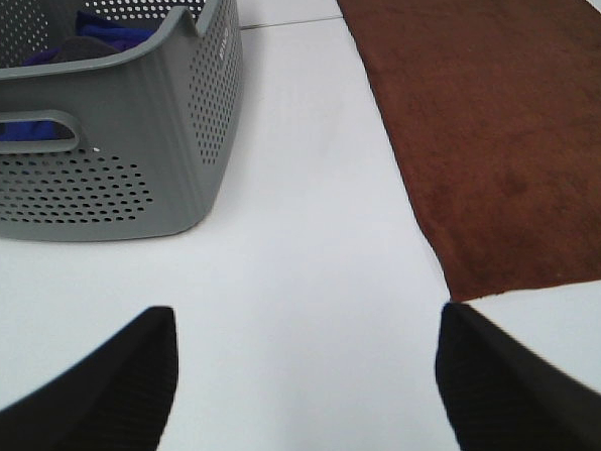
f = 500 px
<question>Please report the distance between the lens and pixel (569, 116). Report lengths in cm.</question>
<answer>53.2 cm</answer>
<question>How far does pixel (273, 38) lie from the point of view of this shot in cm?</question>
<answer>65.3 cm</answer>
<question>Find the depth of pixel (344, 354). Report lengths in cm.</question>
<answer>37.8 cm</answer>
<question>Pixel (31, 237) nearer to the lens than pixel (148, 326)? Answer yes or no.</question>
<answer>No</answer>
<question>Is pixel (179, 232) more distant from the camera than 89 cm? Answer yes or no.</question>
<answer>No</answer>
